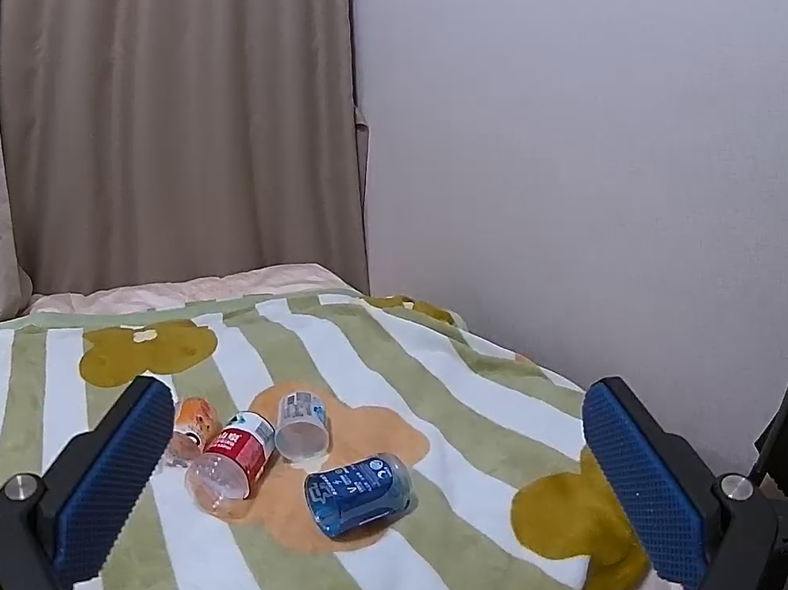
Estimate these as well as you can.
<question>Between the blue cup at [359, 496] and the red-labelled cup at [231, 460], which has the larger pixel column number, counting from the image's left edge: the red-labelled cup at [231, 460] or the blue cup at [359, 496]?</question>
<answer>the blue cup</answer>
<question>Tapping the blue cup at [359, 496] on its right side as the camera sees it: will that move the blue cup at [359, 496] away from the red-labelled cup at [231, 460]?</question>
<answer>no</answer>
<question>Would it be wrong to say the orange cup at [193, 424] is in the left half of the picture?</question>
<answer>no</answer>
